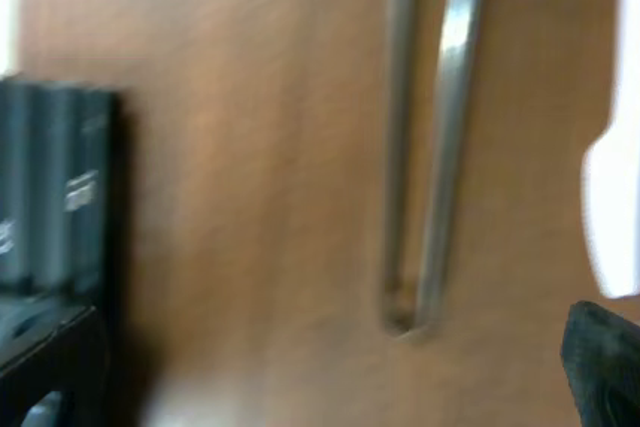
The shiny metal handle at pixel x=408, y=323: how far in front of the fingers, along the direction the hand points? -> About 10.9 centimetres.
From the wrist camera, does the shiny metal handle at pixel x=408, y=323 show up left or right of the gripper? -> Right.
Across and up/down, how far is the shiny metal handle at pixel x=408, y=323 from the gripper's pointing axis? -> Right by 3.5 centimetres, down by 10.6 centimetres.
